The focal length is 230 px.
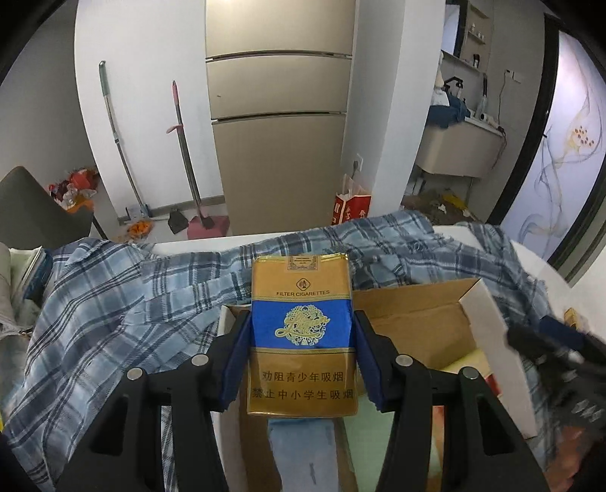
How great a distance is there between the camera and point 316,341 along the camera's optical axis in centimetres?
10.8

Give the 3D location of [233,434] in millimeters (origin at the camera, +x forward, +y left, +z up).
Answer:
(112, 45, -116)

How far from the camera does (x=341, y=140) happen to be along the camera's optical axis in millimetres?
877

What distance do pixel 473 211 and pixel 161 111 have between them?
2.48 metres

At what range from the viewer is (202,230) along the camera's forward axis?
121.6 cm

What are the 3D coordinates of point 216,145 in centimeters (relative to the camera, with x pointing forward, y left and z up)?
(77.6, 33.1, 41.9)

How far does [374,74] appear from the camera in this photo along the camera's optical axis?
34.76 inches

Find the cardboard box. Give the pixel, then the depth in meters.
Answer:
(413, 314), 0.200 meters

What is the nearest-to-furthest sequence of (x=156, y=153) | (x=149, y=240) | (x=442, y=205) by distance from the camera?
(x=156, y=153) → (x=149, y=240) → (x=442, y=205)

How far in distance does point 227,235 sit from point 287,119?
71.2cm

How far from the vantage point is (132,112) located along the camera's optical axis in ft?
2.84

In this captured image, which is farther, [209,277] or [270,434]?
[209,277]

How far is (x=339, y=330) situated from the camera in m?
0.11

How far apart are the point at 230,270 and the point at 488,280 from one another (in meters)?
0.29

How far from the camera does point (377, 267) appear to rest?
0.23 metres

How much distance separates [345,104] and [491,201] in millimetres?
1589

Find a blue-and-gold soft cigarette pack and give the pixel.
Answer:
(302, 341)

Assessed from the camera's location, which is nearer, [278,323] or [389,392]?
[389,392]

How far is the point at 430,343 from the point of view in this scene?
0.18m
